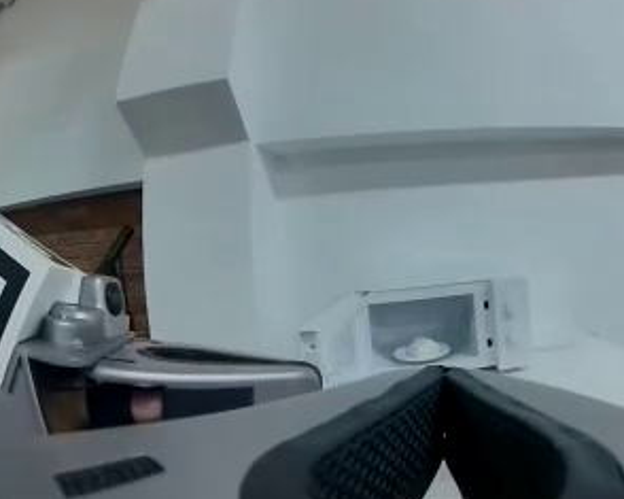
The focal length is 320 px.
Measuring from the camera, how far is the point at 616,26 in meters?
0.666

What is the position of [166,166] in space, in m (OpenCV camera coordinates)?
(-0.486, -0.253, 1.088)

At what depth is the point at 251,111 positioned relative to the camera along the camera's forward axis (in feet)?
3.280

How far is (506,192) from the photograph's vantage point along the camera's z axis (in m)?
0.951

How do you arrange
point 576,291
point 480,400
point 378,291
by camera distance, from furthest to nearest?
1. point 576,291
2. point 378,291
3. point 480,400

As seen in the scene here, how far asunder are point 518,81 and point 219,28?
3.142ft

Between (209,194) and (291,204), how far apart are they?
0.275 meters

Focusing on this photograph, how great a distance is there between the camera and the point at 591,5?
69.7cm

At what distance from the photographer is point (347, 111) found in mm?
947

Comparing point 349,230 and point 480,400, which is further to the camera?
point 349,230

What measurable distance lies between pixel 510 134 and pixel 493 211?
0.911ft

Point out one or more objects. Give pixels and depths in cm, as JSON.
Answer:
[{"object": "microwave", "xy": [425, 323], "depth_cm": 99.9}]

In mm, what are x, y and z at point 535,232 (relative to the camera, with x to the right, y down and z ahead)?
(759, -43, 921)

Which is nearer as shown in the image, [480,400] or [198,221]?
[480,400]

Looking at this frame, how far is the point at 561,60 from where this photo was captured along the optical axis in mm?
746

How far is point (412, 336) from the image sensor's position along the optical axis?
1.006 metres

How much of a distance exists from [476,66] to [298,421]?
110.3 cm

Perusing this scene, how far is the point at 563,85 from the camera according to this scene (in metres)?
0.749
